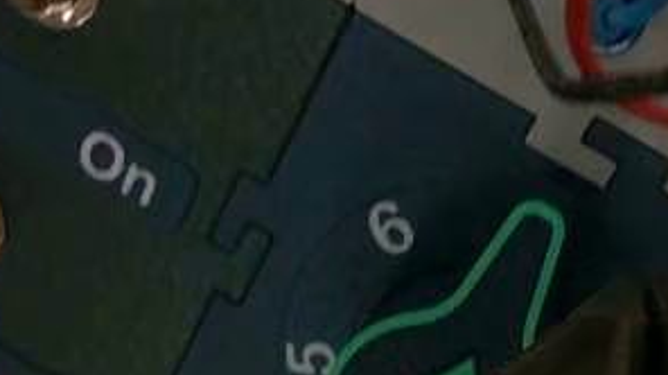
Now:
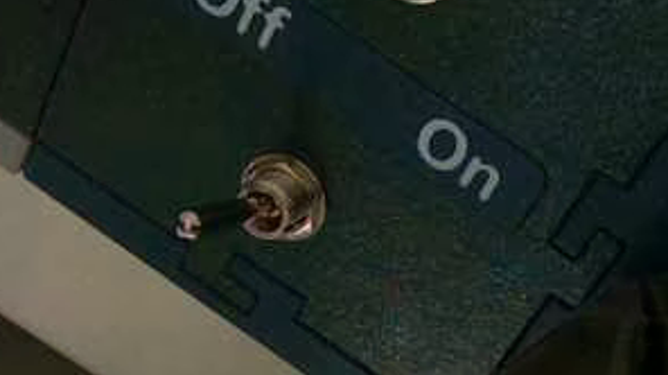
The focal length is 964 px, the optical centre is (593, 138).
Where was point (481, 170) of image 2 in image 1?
[139, 177]
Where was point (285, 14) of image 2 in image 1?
out of view
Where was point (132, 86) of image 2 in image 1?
out of view
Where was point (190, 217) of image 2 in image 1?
out of view
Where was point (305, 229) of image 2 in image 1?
out of view
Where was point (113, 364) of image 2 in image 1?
out of view
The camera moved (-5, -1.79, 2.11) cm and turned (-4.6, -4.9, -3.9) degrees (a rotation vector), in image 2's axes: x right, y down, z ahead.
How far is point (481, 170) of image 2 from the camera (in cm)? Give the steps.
In image 1: (139, 177)
Lens distortion: small
With the camera's turn undone = (139, 177) rotated by (4.6, 4.9, 3.9) degrees = (237, 72)
Disparity in x = 237 - 481 = -244 px
Pixels from centre = 237 - 593 = -356 px
Depth = (focal length * move right - pixels from centre * move ahead) / disparity = (964 * (-5) - (-356) * 2.11) / (-244) = (-4820 - (-751.16)) / (-244) = -4068.84 / (-244) = 16.7 cm
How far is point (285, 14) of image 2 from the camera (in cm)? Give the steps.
In image 1: out of view, so can't triangulate
Depth ≈ 16.3 cm
